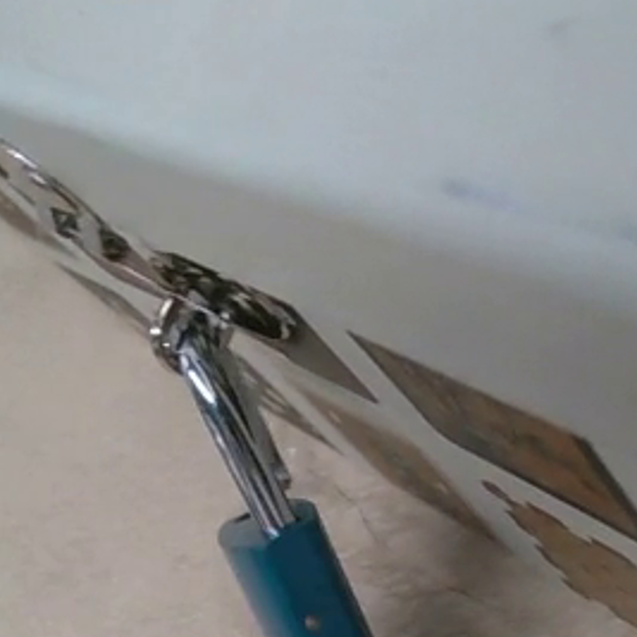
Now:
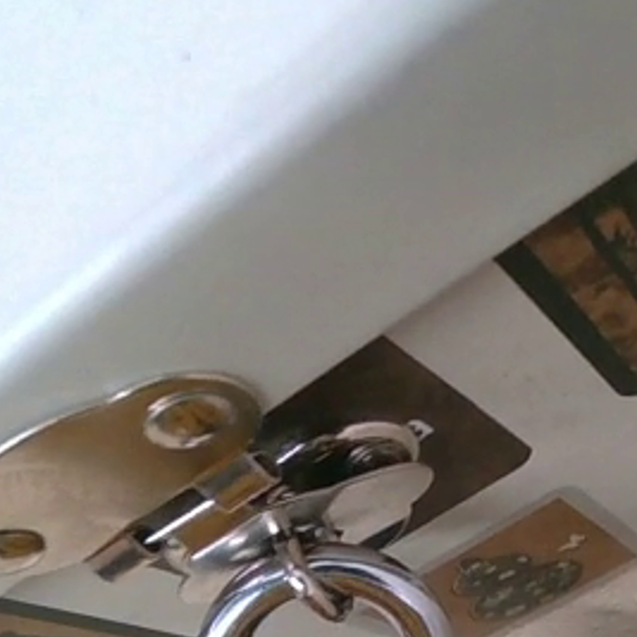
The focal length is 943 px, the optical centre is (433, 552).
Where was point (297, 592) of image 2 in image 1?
moved
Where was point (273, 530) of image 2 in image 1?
moved
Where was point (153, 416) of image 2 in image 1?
moved
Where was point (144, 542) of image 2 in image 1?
moved
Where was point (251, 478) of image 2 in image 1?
moved
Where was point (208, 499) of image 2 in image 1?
moved
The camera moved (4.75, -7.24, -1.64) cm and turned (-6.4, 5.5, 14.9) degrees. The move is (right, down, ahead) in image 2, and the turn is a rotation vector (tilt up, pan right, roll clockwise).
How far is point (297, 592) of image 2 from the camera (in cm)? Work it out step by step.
In image 1: it moved, so can't triangulate
Depth by eye ≈ 7.3 cm
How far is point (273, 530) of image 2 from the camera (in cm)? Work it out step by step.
In image 1: it moved, so can't triangulate
Depth by eye ≈ 7.3 cm
